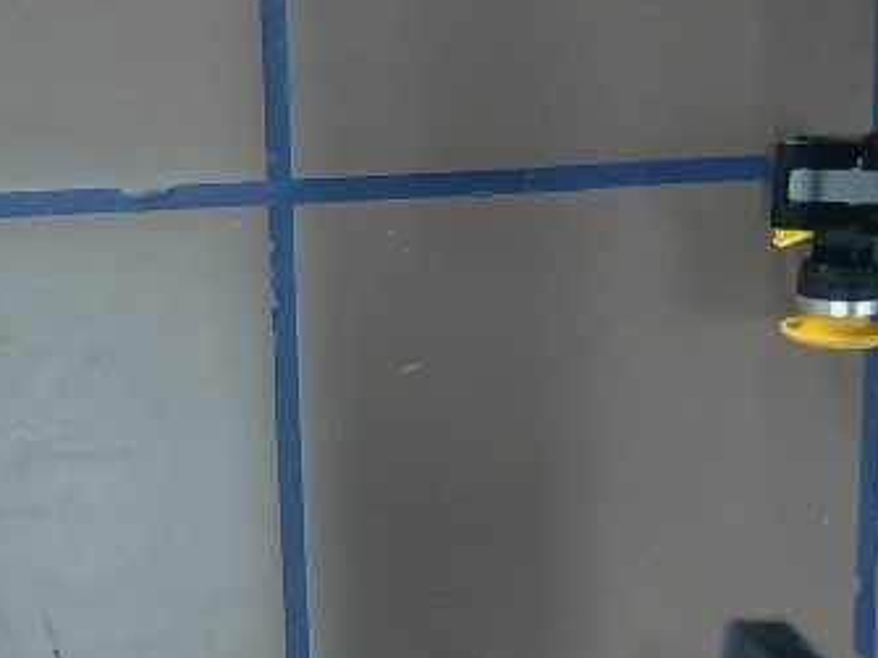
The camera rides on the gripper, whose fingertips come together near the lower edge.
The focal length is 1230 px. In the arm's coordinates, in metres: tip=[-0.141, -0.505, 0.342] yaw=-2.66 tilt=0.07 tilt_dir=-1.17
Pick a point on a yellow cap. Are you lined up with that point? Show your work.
Yellow cap: at (821, 331)
Going straight down, the gripper lands at: (305, 337)
Offset right in the picture ≈ 0.193 m
Offset up in the picture ≈ 0.003 m
Picture right, in the arm's axes = (cos(yaw), sin(yaw)) = (cos(-2.66), sin(-2.66)) = (-0.886, -0.463)
Picture up, in the arm's axes = (-sin(yaw), cos(yaw)) = (0.463, -0.886)
Move = offset right · picture right + offset up · picture up = 0.193 · (-0.886, -0.463) + 0.003 · (0.463, -0.886) = (-0.170, -0.092) m
New position = tip + move = (-0.141, -0.505) + (-0.170, -0.092) = (-0.311, -0.597) m
Length of the move = √((-0.170)² + (-0.092)²) = 0.193 m
Lined up (within 0.02 m)? 0.193 ≥ 0.02, so no
